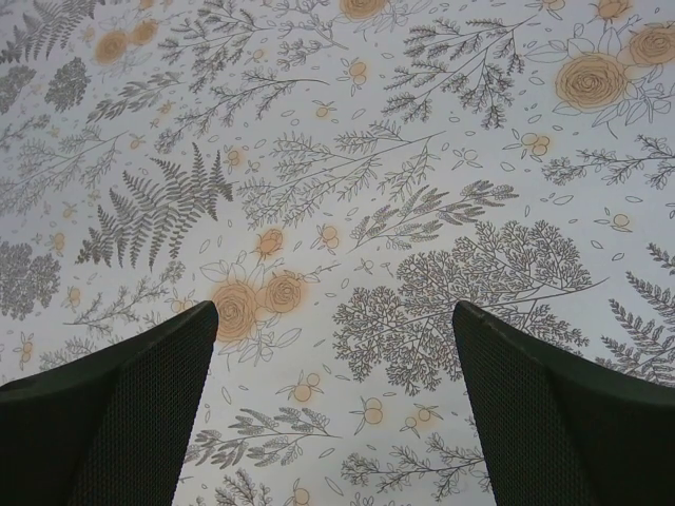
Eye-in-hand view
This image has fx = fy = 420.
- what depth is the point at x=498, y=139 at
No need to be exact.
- Around 0.26 m.
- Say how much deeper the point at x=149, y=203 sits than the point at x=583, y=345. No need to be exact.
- 0.12 m behind.
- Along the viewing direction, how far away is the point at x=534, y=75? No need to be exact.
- Roughly 0.27 m.
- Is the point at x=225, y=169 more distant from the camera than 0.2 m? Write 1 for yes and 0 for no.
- 1
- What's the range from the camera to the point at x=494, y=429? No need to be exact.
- It's roughly 0.11 m from the lens.
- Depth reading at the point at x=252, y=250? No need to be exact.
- The depth is 0.30 m.
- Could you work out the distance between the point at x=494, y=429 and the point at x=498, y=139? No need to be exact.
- About 0.21 m, straight-line.
